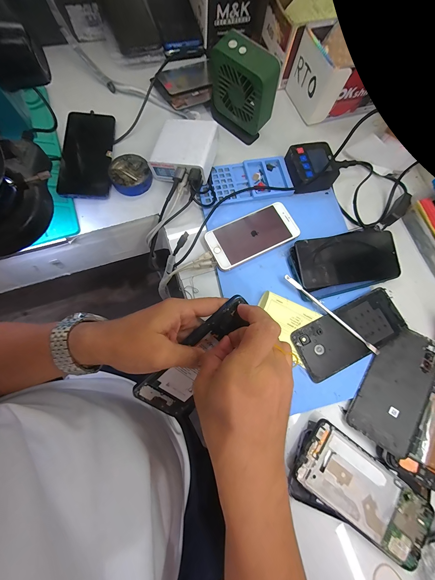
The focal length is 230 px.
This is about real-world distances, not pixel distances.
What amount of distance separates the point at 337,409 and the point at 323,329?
10.5 cm

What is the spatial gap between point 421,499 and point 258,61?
59.0cm

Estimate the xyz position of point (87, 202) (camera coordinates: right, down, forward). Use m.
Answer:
(-0.201, -0.135, 0.361)

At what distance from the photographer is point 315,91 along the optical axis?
0.391 m

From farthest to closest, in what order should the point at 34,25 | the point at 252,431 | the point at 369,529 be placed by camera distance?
the point at 34,25, the point at 369,529, the point at 252,431

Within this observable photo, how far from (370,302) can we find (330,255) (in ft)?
0.292

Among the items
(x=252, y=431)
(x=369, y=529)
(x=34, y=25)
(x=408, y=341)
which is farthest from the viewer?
(x=34, y=25)

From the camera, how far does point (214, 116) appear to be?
415 millimetres

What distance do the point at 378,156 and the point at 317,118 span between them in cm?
13.0

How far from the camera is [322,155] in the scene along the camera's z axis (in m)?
0.376

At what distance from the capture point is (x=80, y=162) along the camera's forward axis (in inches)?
25.89

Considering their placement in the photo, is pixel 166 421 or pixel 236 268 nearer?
pixel 236 268

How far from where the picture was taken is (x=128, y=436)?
284 mm

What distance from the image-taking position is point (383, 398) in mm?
303

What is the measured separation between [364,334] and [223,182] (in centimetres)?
31.0

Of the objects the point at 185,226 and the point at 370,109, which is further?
the point at 370,109

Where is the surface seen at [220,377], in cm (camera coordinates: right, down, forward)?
(0.3, 6.9, 18.3)

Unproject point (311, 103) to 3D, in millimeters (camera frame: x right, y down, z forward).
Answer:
(165, -325, 408)

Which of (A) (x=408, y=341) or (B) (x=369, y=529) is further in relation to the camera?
(A) (x=408, y=341)

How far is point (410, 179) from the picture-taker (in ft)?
1.411

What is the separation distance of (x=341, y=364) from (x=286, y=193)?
27.0cm

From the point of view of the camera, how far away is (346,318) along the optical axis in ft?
1.071

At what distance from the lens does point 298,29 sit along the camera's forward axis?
14.76 inches
